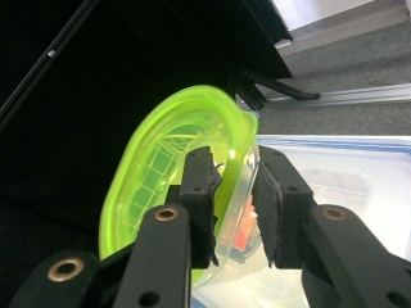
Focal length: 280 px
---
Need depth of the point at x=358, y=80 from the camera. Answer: Approximately 1.35 m
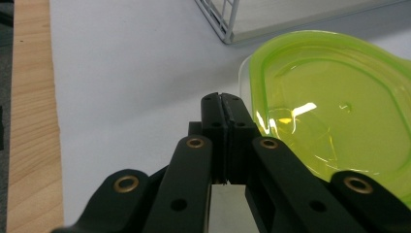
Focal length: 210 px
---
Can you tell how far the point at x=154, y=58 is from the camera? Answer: Approximately 0.18 m
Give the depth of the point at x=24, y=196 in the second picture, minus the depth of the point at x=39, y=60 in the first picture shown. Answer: -0.84 m
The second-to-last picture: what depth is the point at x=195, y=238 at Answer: Approximately 0.08 m
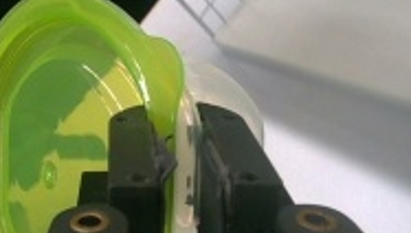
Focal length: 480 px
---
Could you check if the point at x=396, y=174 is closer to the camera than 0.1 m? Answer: No
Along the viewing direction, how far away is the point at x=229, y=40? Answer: Approximately 0.40 m
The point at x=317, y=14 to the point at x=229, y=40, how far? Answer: Approximately 0.08 m
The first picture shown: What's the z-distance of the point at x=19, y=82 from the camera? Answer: Approximately 0.97 m
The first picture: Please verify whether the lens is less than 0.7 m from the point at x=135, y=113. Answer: No
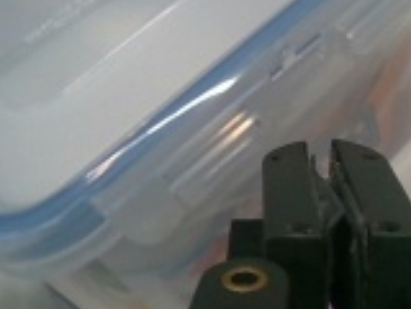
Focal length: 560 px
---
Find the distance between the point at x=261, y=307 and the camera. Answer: Approximately 0.07 m
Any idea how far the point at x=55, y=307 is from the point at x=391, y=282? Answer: Approximately 0.40 m
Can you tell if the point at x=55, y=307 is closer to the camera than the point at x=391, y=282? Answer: No
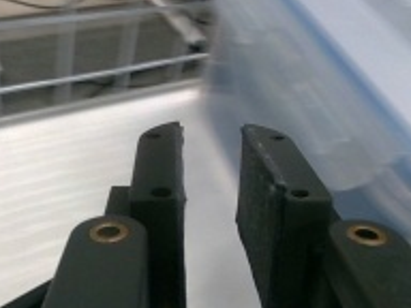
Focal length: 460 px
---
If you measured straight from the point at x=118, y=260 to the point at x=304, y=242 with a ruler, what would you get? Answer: Approximately 0.03 m
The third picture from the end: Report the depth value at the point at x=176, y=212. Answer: Approximately 0.11 m
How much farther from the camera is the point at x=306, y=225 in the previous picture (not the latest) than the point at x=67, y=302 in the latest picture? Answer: 0.02 m
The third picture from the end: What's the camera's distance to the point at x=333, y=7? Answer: Approximately 0.35 m
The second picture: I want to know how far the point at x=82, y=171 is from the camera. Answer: Approximately 0.13 m
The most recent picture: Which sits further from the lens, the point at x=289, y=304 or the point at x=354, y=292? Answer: The point at x=289, y=304
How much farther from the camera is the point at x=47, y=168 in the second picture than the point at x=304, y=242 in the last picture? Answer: 0.06 m
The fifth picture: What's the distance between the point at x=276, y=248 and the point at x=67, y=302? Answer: Approximately 0.04 m
